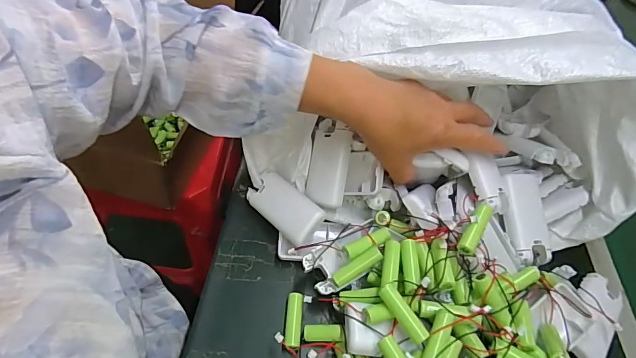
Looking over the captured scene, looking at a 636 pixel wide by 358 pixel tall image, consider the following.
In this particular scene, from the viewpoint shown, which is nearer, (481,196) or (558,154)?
(481,196)

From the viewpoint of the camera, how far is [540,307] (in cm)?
37.5

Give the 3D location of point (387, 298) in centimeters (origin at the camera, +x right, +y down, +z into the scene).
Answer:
(5.6, 9.7, 32.0)

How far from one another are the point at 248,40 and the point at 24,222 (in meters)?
0.210

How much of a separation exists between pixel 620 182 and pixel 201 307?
0.423 m

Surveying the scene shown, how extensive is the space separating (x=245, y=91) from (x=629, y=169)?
36.7cm

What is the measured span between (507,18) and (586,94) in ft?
0.475

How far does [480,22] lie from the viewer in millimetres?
368

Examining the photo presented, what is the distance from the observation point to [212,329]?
1.155 feet

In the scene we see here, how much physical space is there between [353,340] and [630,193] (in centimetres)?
30.3

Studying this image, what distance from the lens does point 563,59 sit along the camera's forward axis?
358mm

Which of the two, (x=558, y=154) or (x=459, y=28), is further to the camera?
(x=558, y=154)

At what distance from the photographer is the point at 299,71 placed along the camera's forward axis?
1.087 ft

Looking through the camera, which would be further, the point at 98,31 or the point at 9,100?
the point at 98,31

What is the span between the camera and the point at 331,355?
35.2 cm

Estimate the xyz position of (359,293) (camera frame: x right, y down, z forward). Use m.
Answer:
(0.037, 0.102, 0.352)

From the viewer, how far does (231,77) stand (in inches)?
12.85

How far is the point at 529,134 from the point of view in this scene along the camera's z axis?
461 mm

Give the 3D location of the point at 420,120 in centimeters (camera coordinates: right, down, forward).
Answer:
(9.0, -5.2, 35.7)

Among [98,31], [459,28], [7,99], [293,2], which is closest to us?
[7,99]

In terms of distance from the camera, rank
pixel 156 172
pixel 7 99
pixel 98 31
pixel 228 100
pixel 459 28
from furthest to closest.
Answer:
pixel 156 172, pixel 459 28, pixel 228 100, pixel 98 31, pixel 7 99

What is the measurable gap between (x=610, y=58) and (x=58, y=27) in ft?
1.384

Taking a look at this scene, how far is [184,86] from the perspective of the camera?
32.8cm
